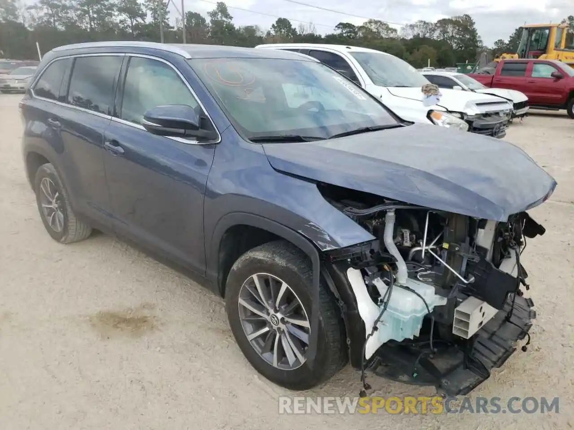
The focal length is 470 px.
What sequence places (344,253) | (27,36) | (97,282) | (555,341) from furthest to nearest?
(27,36)
(97,282)
(555,341)
(344,253)

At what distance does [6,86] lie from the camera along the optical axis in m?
23.3

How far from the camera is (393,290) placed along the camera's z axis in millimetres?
2398

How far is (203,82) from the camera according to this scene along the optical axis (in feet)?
9.84

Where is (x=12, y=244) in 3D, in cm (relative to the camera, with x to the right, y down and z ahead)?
(-282, 31, 479)

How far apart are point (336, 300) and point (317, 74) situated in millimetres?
2085

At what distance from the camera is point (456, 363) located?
7.92 ft

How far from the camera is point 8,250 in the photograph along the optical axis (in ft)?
15.2

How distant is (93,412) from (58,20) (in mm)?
41218

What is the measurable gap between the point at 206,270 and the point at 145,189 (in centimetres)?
76

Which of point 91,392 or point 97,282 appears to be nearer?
point 91,392

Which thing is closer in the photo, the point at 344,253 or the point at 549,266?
the point at 344,253

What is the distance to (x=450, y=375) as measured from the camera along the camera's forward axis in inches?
92.6

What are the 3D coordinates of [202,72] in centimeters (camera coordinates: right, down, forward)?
(-56, -94, 306)

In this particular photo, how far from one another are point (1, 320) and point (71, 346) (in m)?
0.72

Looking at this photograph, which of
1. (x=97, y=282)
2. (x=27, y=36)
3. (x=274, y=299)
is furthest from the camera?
(x=27, y=36)

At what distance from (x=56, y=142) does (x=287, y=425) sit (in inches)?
128

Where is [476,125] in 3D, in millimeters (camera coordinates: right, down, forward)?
(3481, -1652, 8555)

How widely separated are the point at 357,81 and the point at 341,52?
69 centimetres

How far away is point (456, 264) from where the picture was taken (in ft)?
7.83

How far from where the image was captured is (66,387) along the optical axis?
109 inches

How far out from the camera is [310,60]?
400 cm

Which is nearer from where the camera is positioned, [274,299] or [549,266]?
[274,299]
